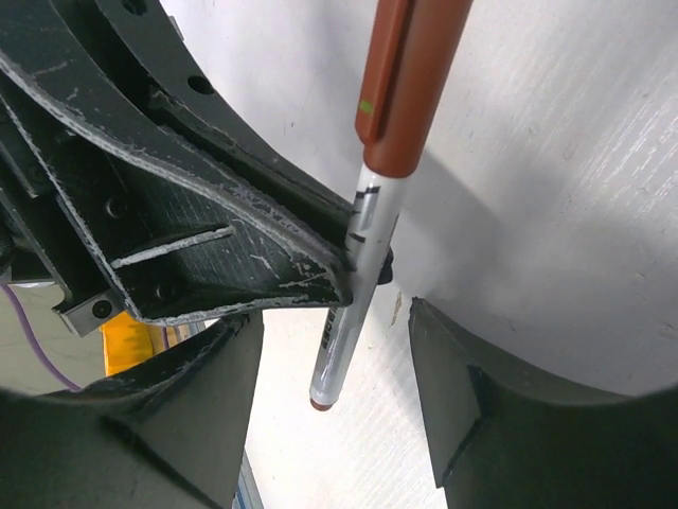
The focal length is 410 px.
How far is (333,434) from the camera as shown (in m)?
0.21

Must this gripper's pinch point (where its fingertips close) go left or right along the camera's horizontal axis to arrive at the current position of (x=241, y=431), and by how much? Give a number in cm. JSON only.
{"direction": "left", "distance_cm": 2.6}

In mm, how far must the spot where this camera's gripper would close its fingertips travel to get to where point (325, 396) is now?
32

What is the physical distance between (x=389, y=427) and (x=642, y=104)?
0.14 meters

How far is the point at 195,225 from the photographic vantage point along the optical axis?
11.4cm

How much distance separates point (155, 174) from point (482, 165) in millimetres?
95

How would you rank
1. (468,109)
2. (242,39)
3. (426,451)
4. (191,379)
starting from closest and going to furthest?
(191,379), (468,109), (426,451), (242,39)

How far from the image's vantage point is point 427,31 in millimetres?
56

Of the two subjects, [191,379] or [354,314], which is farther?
[354,314]

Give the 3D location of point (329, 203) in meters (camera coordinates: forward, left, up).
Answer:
(0.105, 0.003, 0.014)

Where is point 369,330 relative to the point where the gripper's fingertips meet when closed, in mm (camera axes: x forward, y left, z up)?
(30, -14, -14)

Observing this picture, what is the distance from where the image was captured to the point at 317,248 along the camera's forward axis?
0.310 ft

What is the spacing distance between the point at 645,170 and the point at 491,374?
56mm

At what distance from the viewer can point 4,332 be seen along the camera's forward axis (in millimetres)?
2190

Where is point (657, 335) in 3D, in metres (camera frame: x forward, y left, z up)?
(0.088, -0.069, -0.017)

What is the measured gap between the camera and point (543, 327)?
0.362ft

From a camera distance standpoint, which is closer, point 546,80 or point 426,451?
point 546,80

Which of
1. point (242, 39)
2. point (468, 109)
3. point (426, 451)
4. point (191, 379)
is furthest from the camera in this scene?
point (242, 39)

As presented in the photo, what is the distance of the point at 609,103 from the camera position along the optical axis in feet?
0.31

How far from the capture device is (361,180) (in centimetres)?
7.9

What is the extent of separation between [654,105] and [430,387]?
0.09 meters

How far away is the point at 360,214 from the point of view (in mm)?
84

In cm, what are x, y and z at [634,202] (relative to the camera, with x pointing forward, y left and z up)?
(9.1, -6.5, 1.2)

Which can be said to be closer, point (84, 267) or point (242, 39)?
point (84, 267)

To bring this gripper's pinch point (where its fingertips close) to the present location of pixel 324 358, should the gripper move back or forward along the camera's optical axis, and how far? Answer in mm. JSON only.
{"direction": "back", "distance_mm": 28}

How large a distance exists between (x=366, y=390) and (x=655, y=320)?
120 mm

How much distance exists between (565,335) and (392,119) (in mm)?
76
